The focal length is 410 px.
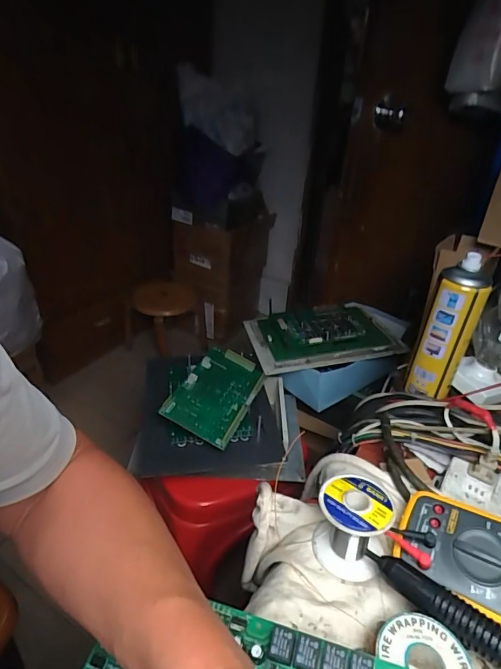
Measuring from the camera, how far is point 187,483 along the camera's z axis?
0.682 metres

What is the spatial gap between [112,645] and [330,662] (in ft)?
0.467

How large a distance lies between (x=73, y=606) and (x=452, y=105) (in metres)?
1.047

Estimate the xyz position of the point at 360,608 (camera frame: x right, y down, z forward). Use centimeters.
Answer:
(9.2, 22.8, 34.5)

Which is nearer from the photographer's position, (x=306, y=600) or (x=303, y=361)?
(x=306, y=600)

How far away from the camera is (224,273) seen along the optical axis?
5.291 feet

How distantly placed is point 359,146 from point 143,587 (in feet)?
3.841

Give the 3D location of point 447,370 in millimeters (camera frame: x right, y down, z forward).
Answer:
(276, 50, 580)

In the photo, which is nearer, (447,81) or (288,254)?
(447,81)

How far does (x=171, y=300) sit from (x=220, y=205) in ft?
1.406

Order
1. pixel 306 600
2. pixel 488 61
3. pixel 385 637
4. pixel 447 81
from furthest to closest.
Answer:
pixel 447 81, pixel 488 61, pixel 306 600, pixel 385 637

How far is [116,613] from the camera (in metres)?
0.239

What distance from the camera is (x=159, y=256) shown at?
1720mm

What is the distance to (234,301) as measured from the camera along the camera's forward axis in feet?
5.528

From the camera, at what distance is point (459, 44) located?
0.814m

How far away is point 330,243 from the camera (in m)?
1.726

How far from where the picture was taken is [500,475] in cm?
46.7

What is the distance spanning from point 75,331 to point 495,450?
4.543ft

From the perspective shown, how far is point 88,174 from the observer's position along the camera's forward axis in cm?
140.5

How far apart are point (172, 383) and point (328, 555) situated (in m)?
0.463

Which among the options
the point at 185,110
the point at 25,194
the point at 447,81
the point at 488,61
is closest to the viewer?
the point at 488,61

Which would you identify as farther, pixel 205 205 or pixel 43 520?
pixel 205 205

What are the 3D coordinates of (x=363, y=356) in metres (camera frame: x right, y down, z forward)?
(0.226, 0.044, 0.833)
